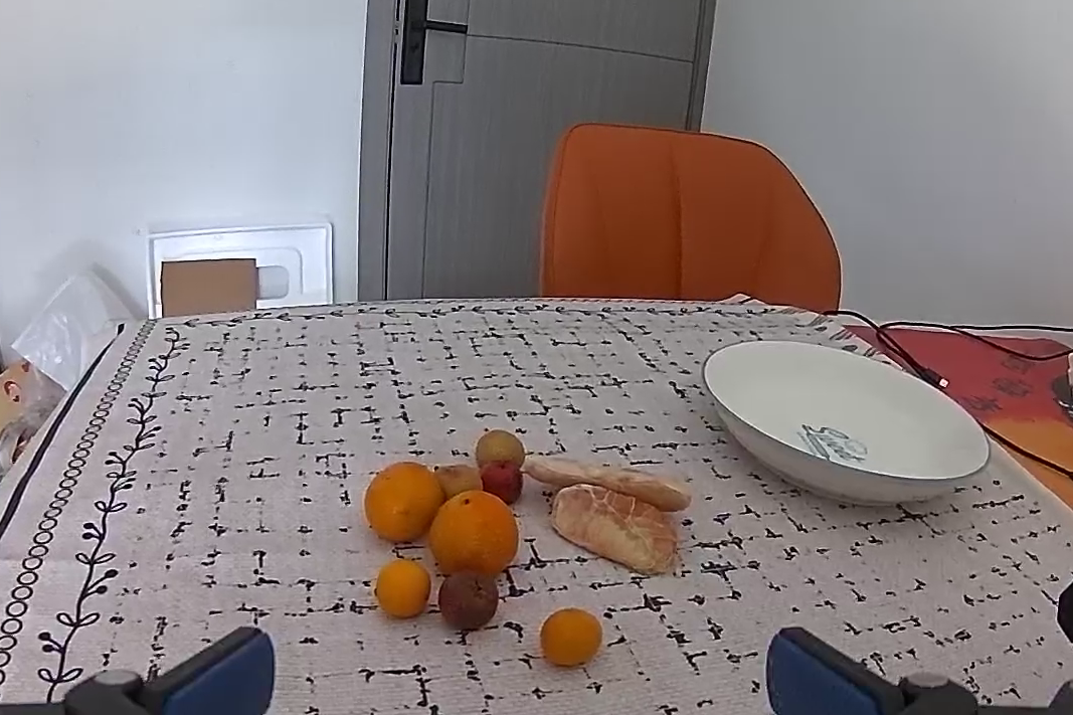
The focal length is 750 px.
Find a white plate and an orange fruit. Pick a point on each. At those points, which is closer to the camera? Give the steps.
White plate: at (847, 426), depth ≈ 51.2 cm
Orange fruit: at (406, 495), depth ≈ 35.3 cm
Depths: 35.3 < 51.2
Closer: orange fruit
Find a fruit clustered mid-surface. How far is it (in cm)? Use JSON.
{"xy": [457, 504], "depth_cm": 34.1}
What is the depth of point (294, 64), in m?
1.54
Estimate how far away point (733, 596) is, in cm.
35.0
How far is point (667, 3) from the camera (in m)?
1.68
